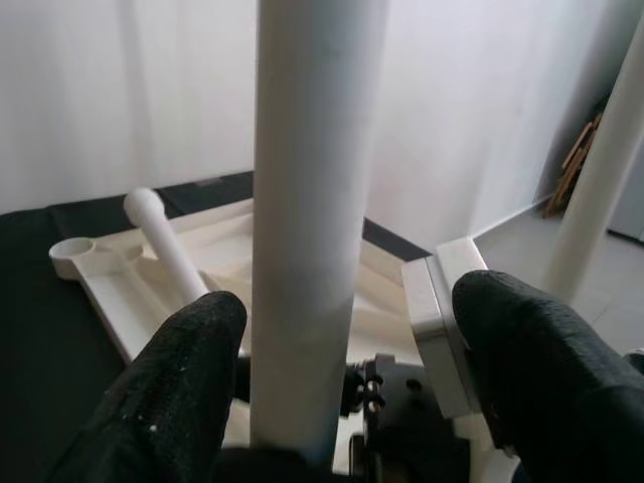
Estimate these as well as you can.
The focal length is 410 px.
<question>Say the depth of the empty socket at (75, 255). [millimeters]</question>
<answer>It's roughly 512 mm from the lens.</answer>
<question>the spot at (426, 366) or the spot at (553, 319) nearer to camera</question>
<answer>The spot at (553, 319) is closer to the camera.</answer>
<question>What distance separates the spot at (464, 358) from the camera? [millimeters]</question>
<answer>The camera is 104 mm from the spot at (464, 358).</answer>
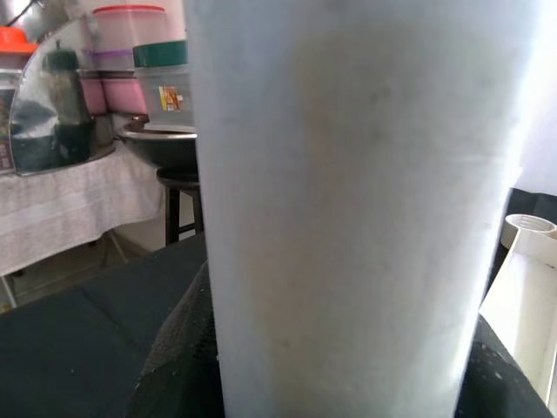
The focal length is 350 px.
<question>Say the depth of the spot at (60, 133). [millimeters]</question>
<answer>It's roughly 861 mm from the lens.</answer>
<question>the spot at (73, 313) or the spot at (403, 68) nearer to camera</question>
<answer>The spot at (403, 68) is closer to the camera.</answer>
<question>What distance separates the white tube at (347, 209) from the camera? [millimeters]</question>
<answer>The camera is 52 mm from the white tube at (347, 209).</answer>
